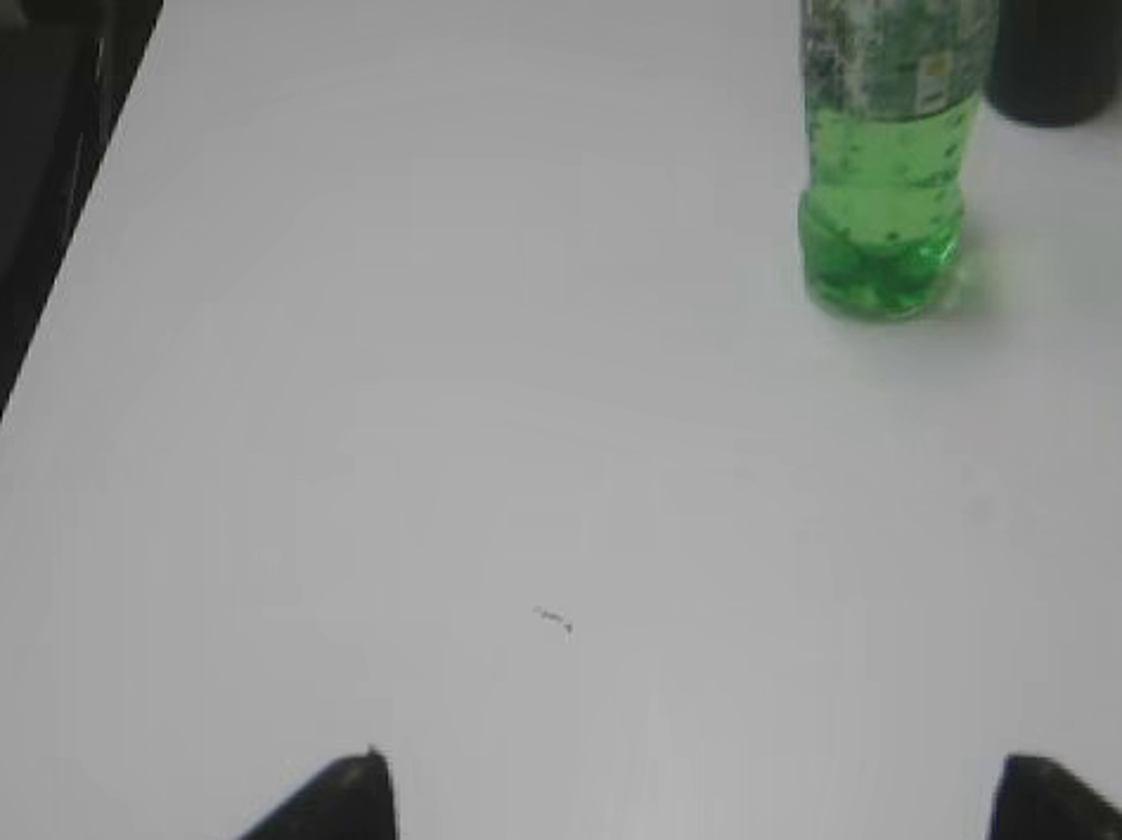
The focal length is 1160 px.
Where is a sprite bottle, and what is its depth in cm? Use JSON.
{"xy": [891, 69], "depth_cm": 34.2}
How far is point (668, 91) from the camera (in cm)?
54.3
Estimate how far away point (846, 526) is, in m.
0.404
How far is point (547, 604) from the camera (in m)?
0.396
